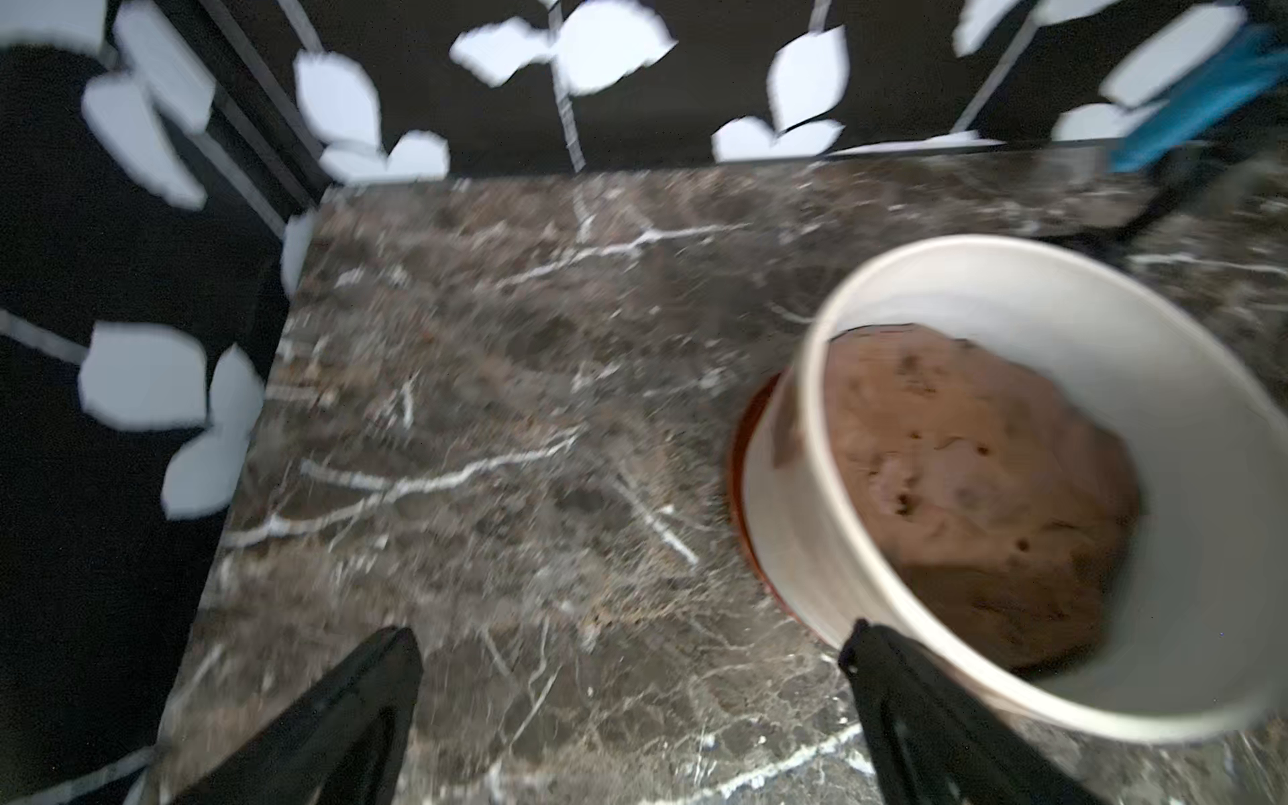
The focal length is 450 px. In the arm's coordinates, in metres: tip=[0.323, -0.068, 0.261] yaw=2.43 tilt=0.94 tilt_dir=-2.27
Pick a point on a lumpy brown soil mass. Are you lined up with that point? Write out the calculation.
Lumpy brown soil mass: at (995, 493)
Where the gripper would land if lowered vertically: (636, 639)
Gap right in the picture ≈ 0.192 m
Gap up in the picture ≈ 0.065 m
Picture right, in the arm's axes = (cos(yaw), sin(yaw)) = (cos(2.43), sin(2.43)) = (-0.757, 0.653)
Picture up, in the arm's axes = (-sin(yaw), cos(yaw)) = (-0.653, -0.757)
Move = gap right × picture right + gap up × picture up = 0.192 × (-0.757, 0.653) + 0.065 × (-0.653, -0.757) = (-0.188, 0.076) m
Goal = tip + move = (0.323, -0.068) + (-0.188, 0.076) = (0.135, 0.008) m
Distance to move = √((-0.188)² + 0.076²) = 0.203 m
Lined up (within 0.02 m)? 0.203 ≥ 0.02, so no
